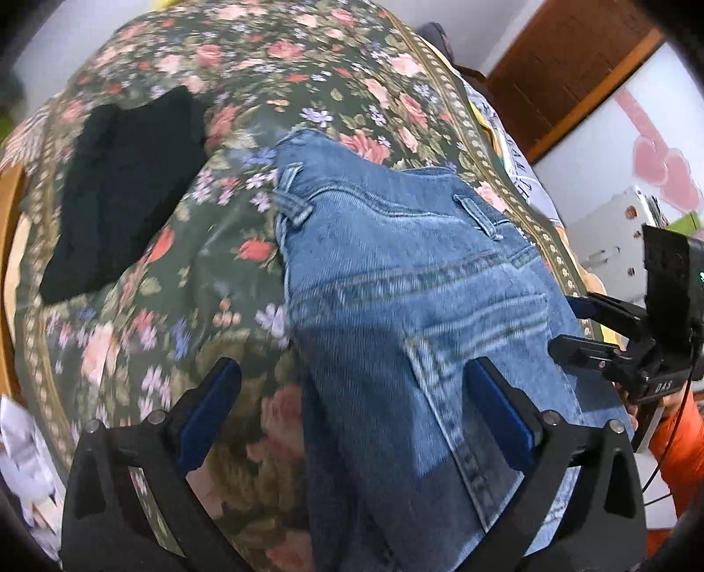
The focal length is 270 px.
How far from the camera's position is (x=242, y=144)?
0.568 ft

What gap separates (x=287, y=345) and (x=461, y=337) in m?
0.083

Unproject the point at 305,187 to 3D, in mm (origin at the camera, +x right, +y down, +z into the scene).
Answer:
(-23, -46, 122)

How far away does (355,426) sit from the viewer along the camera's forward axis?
0.084 m

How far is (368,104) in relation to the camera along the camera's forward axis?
238mm

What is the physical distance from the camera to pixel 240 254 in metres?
0.150

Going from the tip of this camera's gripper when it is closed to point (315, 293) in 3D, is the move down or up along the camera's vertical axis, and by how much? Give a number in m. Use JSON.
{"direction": "up", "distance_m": 0.031}

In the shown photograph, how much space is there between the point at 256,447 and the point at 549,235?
16.08 inches

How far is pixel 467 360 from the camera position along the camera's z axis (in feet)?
0.326

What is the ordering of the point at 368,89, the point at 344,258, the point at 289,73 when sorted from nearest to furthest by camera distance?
the point at 344,258 → the point at 289,73 → the point at 368,89

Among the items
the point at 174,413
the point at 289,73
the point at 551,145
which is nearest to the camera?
the point at 174,413

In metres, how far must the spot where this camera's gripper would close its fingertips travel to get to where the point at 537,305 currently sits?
0.109

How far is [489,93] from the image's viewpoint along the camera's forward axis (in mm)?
1530

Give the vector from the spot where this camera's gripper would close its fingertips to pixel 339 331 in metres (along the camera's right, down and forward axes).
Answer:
(-0.005, -0.019, -0.040)

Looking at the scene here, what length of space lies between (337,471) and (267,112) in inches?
9.51

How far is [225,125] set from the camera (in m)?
0.189

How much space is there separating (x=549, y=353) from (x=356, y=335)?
12.9cm

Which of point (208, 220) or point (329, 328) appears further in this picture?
point (208, 220)

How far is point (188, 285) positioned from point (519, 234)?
23.7 centimetres

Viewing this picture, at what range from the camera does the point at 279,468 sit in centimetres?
9.6

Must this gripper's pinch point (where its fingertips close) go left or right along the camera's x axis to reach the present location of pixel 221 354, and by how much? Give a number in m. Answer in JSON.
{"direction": "left", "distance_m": 0.065}

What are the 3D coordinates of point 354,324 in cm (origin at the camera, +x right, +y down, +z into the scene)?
(0.0, 1.3, 9.0)

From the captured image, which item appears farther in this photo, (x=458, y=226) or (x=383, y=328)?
(x=458, y=226)

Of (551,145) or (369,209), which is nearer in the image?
(369,209)

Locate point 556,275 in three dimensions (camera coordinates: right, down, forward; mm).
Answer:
(271, -12, 288)

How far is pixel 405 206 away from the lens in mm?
148

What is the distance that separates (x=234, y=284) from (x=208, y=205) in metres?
0.071
